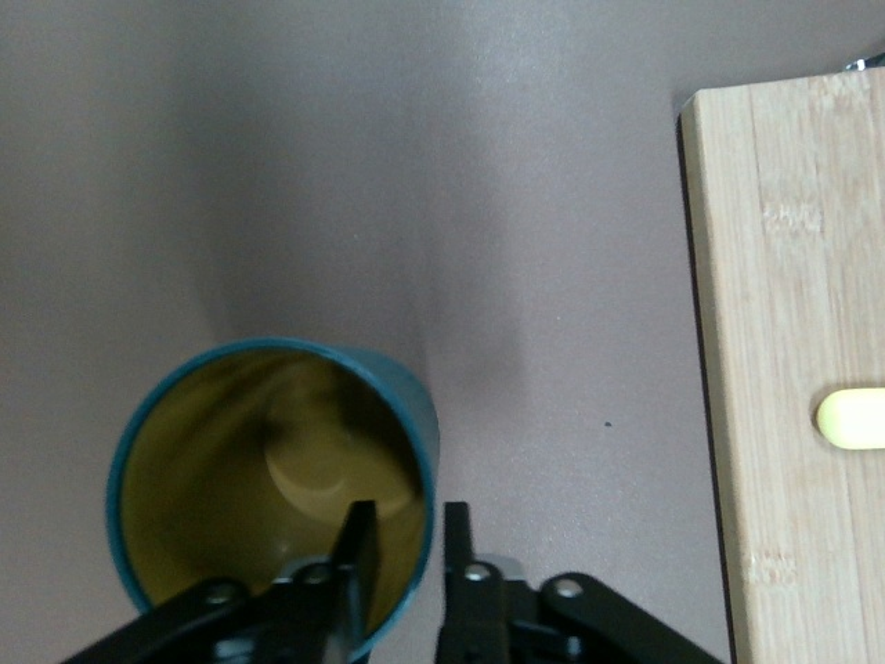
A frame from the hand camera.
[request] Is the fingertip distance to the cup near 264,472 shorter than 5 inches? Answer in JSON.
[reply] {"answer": true}
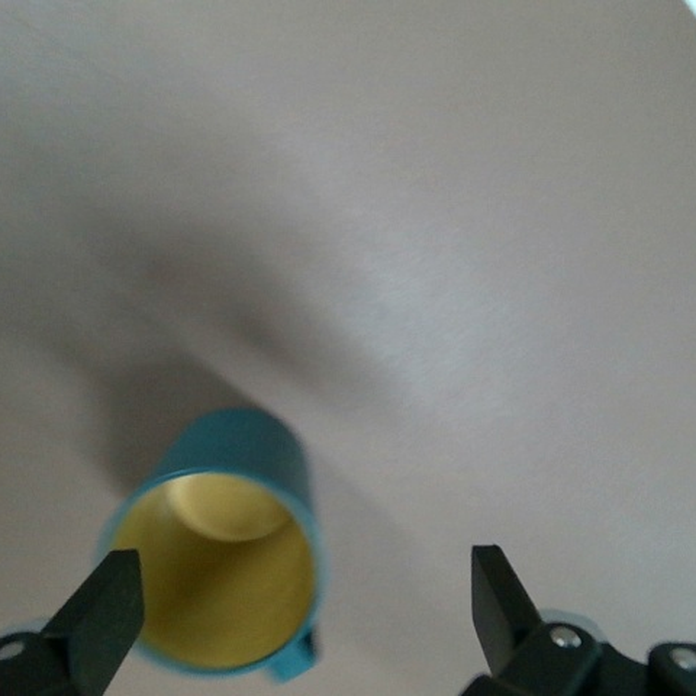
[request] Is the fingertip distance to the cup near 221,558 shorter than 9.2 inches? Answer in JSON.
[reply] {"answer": true}
